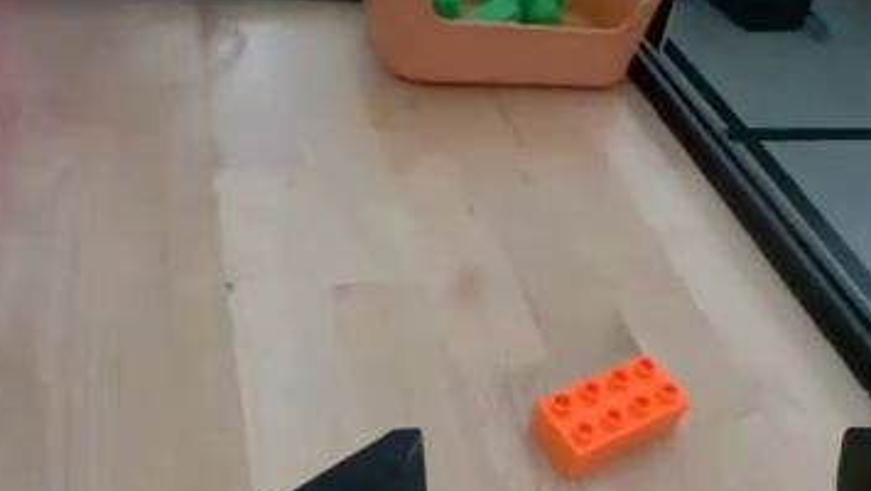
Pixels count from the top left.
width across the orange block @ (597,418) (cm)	3.3
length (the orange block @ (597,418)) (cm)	6.4
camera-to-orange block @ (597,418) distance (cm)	33.1
